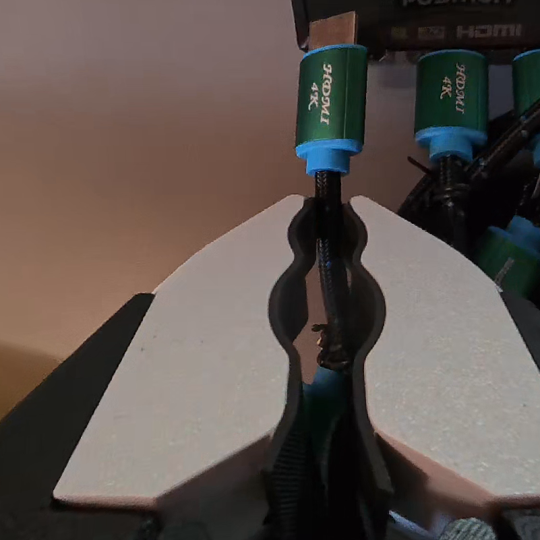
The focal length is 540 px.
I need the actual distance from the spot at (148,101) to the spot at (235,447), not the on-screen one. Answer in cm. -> Somewhere around 17.9 cm.
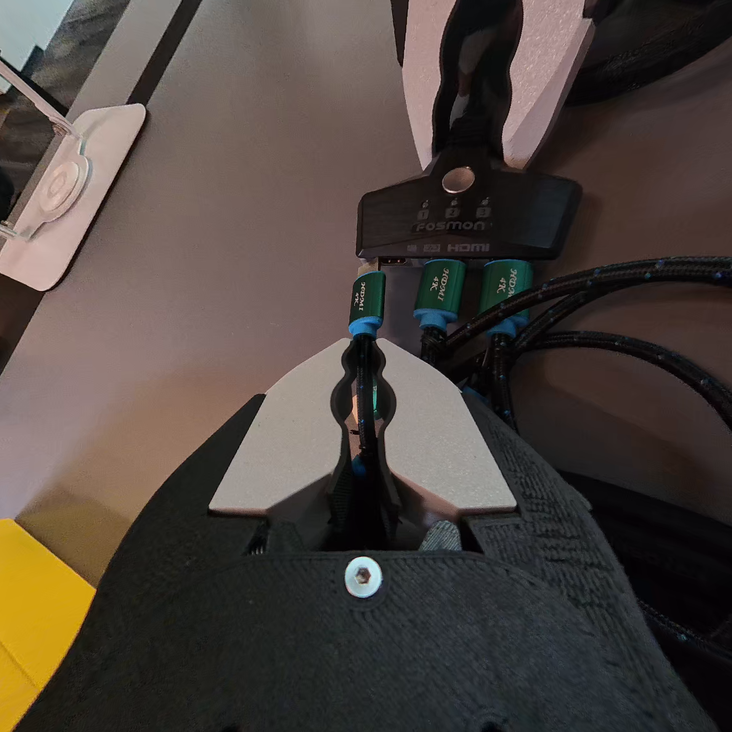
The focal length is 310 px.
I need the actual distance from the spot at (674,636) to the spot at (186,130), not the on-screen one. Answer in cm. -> Somewhere around 44.7 cm.
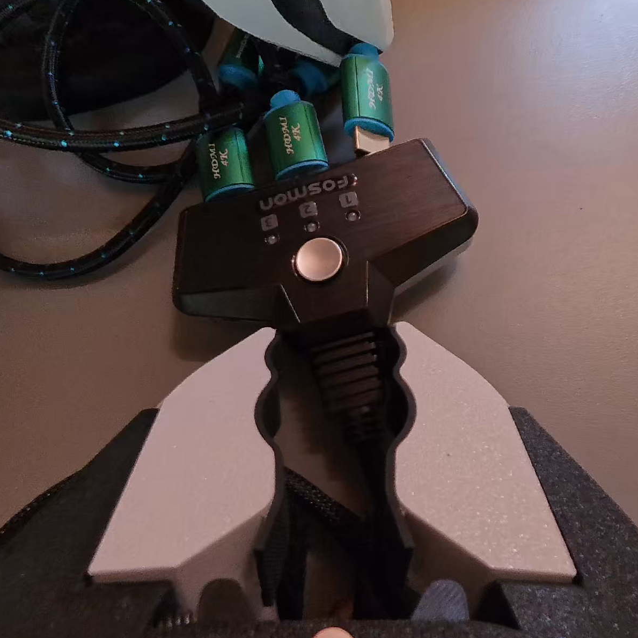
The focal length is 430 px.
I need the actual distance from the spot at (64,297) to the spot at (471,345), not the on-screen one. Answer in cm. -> Somewhere around 15.9 cm.
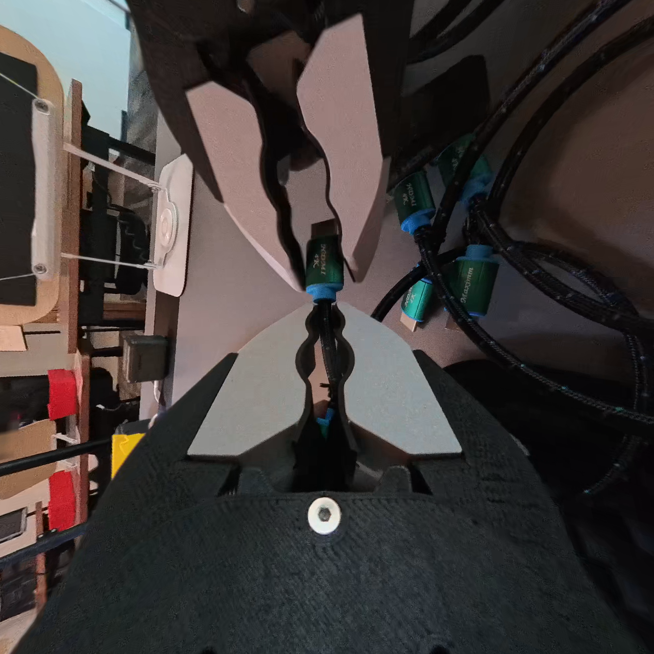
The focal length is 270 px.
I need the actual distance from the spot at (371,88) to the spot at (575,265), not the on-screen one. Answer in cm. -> Somewhere around 11.2 cm.
